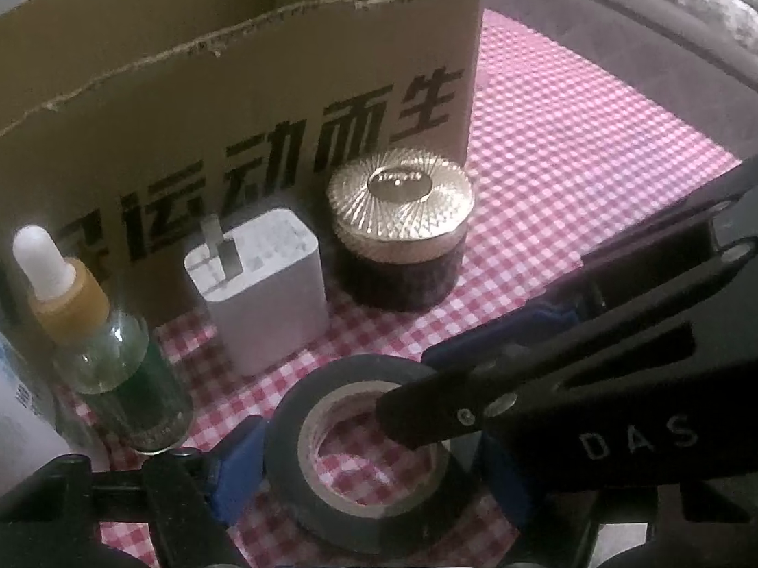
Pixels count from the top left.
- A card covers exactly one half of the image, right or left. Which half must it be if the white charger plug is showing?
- Right
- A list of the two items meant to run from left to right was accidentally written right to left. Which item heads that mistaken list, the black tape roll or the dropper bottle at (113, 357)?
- The black tape roll
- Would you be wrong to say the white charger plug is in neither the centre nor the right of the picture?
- No
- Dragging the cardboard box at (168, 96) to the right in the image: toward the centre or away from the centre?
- Toward the centre
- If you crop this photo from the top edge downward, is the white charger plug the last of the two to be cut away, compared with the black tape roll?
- No
